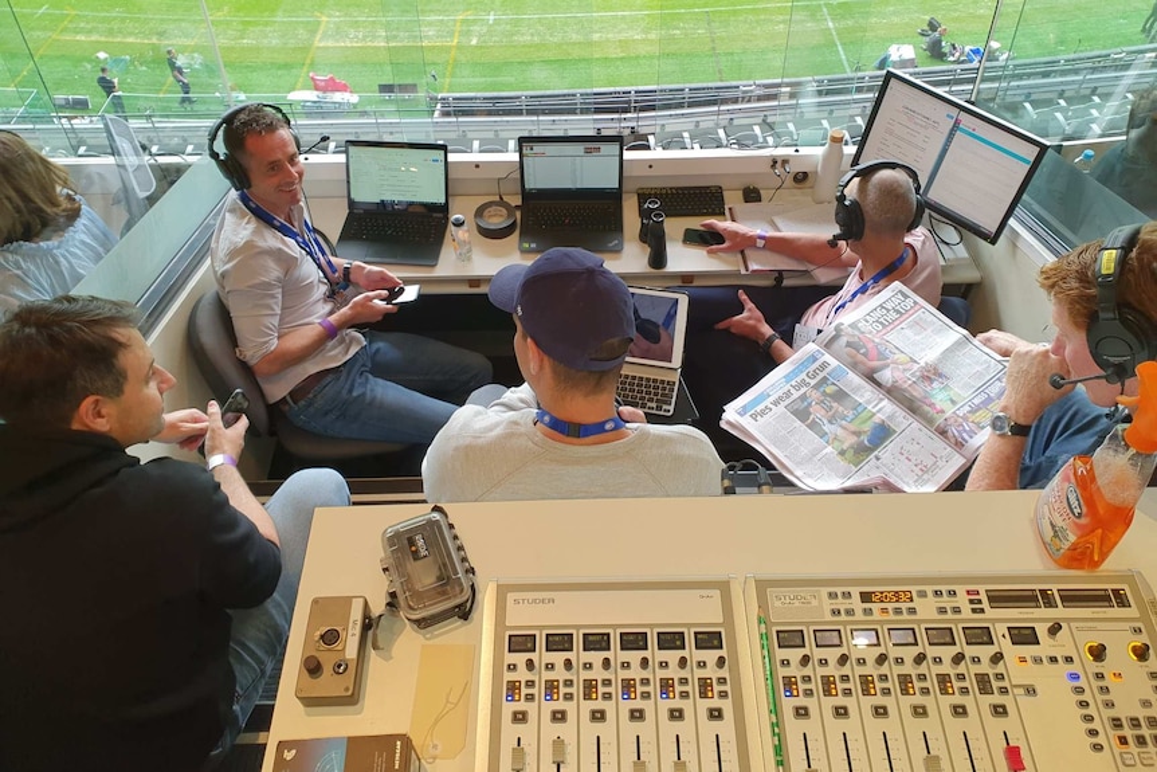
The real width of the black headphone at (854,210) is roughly 0.19 m.
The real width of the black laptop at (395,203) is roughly 0.32 m.
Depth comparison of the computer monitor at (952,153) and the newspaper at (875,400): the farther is the computer monitor.
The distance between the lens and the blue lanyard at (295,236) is 1.86 m.
